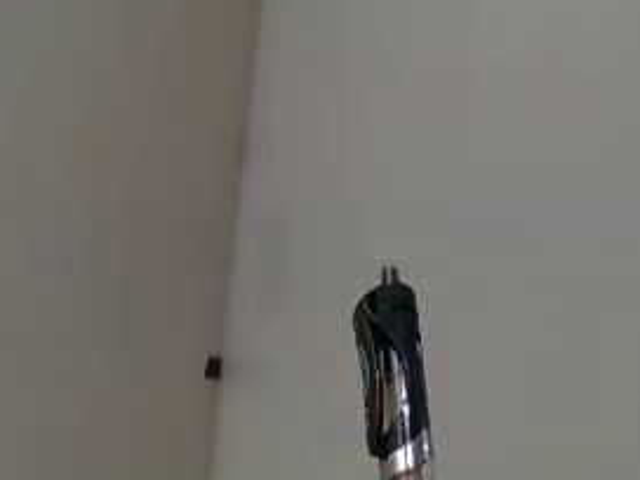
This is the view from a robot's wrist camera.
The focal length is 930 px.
### Work out how far the spot at 231,363 is from the camera's viewpoint. Report lengths in centimeters. Return JSON.
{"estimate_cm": 86.0}

### I'd like the distance from the camera to the spot at 596,71. Report lengths in centimeters. Return JSON.
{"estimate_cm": 78.3}

### How far is the spot at 398,100 from me, looking through this camera, in centimeters? Return JSON.
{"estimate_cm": 83.5}

### Give the depth of the spot at 22,238 relative to the camera. Report lengths in centimeters. Return JSON.
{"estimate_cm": 57.0}

### What's the camera depth reading for the spot at 257,241, in centimeters? Return JSON.
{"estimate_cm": 86.3}

